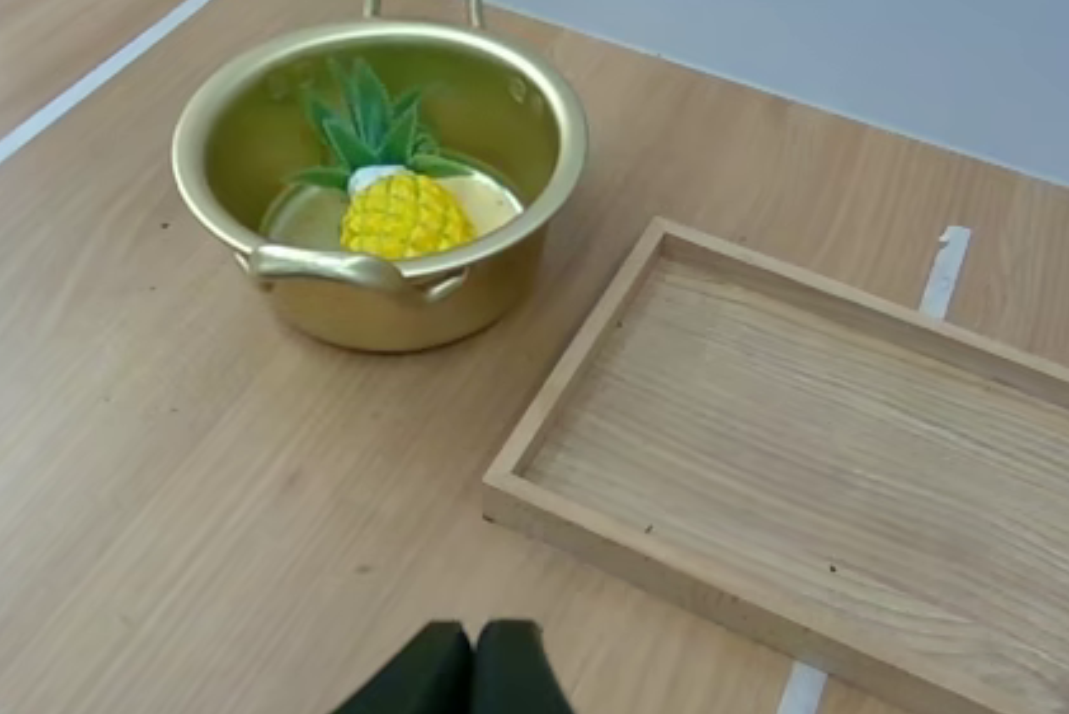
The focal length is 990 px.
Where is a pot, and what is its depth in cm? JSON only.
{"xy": [496, 107], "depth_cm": 45.5}
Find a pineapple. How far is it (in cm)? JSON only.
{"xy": [399, 217], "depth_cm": 39.1}
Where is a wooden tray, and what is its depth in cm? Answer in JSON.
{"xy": [948, 517], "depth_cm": 37.5}
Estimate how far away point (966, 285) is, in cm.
46.3
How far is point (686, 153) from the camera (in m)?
0.511
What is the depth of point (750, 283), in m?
0.438
